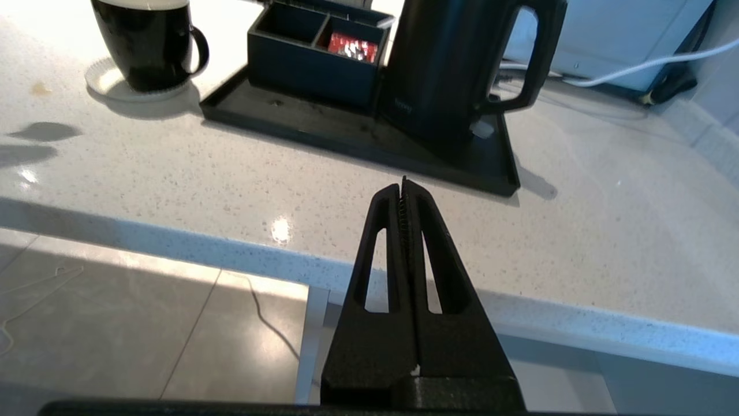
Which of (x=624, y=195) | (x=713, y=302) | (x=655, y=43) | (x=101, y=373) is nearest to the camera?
(x=713, y=302)

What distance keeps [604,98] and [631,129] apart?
0.401 ft

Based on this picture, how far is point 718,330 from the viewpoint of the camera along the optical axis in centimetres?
32.3

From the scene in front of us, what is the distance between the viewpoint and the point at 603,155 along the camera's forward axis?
527mm

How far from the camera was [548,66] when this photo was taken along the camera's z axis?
1.243ft

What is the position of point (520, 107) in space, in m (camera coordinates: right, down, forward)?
(0.165, -0.114, 0.409)

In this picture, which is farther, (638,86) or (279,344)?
(279,344)

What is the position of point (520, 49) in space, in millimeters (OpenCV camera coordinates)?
(277, -298, 685)

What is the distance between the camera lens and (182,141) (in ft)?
1.192

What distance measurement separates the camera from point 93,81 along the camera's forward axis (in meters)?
0.405

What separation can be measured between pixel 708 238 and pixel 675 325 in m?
0.176

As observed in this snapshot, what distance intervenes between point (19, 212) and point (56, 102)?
5.82 inches

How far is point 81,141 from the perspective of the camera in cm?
33.7

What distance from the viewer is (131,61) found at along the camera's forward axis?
0.388m

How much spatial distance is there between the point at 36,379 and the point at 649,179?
1.412 m

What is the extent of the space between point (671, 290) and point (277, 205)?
1.234 ft

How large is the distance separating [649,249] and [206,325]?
44.42 inches

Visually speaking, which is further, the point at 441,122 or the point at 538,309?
the point at 441,122

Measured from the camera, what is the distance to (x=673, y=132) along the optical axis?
65.2cm

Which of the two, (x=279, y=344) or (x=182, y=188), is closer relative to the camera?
(x=182, y=188)

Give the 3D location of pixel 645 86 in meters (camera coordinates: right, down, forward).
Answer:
(0.535, -0.243, 0.716)

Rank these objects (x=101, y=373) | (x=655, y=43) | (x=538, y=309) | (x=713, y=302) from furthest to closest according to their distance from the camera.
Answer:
(x=101, y=373), (x=655, y=43), (x=713, y=302), (x=538, y=309)

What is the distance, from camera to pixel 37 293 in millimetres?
1095
